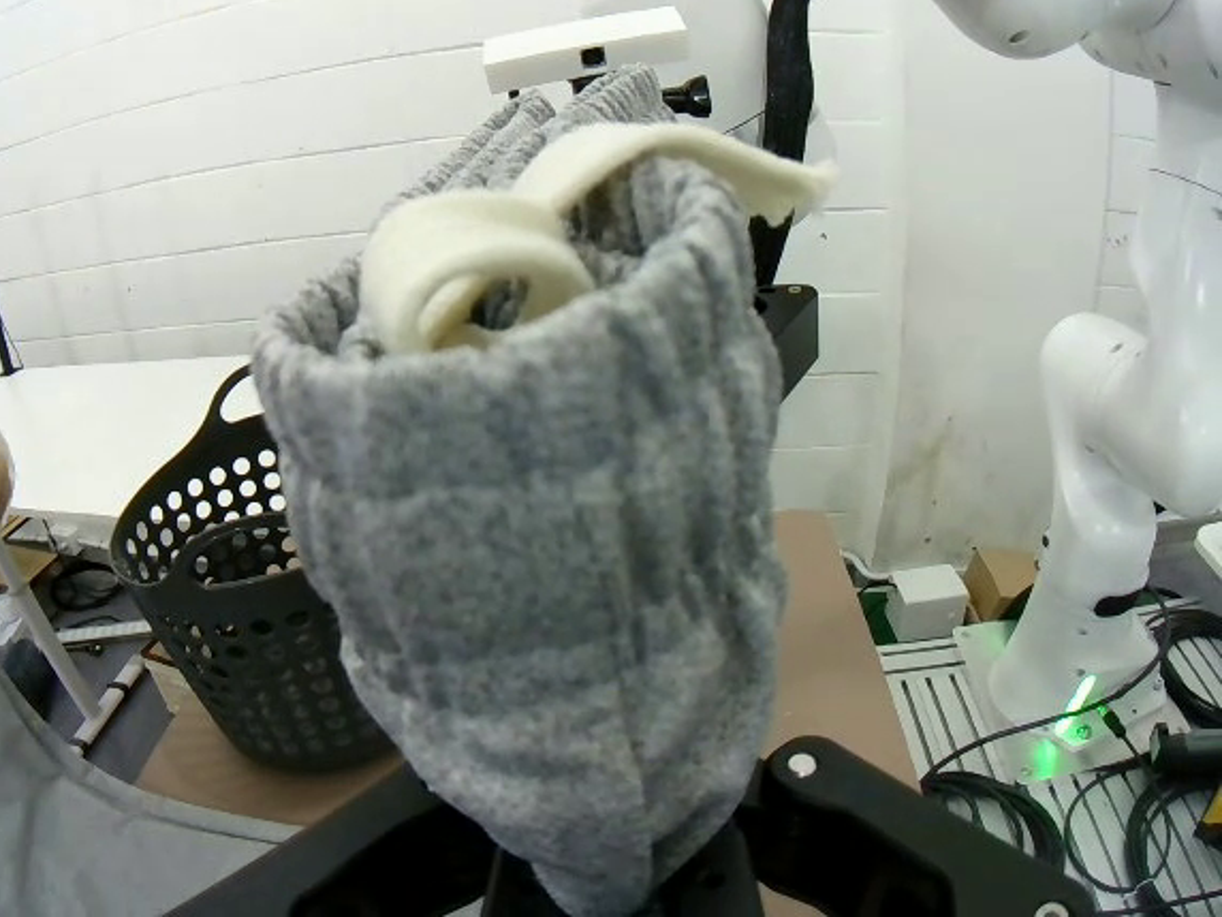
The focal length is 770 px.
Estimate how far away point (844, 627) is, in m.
0.614
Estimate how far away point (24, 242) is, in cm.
168.6
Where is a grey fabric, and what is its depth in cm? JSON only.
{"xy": [530, 520], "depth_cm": 6.2}
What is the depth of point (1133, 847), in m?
0.456
